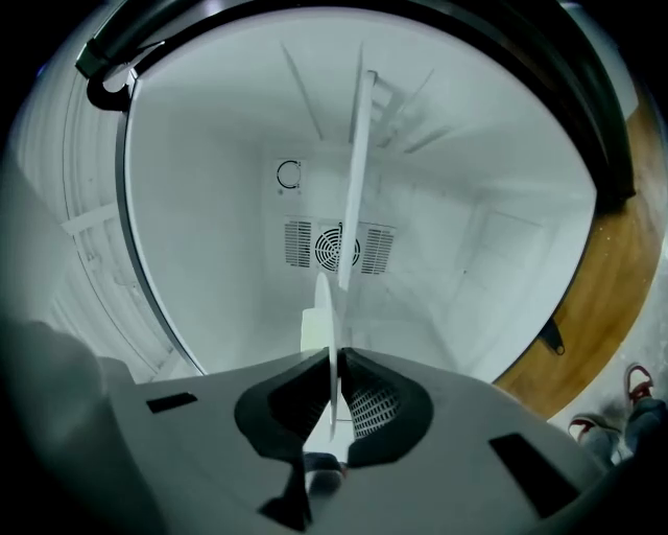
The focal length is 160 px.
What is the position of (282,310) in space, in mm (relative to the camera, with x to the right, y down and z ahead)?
(-121, 94, 363)

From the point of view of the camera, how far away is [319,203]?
0.928 feet

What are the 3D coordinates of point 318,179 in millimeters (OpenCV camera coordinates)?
(-26, -171, 265)

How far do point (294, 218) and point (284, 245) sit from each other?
59 millimetres

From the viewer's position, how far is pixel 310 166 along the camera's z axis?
25.7 centimetres

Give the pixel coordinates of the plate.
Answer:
[326, 315]

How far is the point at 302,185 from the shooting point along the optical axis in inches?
10.68

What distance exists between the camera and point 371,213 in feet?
0.92

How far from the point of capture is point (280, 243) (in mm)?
318

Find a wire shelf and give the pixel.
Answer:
(357, 179)

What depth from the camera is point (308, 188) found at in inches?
10.75

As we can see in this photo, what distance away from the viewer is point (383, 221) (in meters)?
0.28

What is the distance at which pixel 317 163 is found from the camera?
0.25 m

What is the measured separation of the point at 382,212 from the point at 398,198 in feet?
0.14
